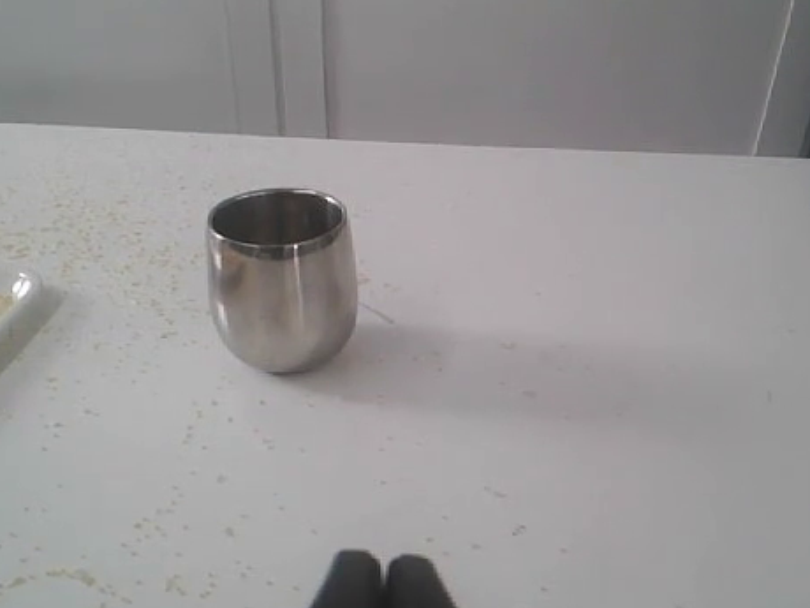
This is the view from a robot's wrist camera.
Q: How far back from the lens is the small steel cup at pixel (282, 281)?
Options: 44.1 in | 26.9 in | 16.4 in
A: 16.4 in
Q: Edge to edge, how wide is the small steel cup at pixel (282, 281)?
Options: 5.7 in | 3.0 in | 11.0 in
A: 3.0 in
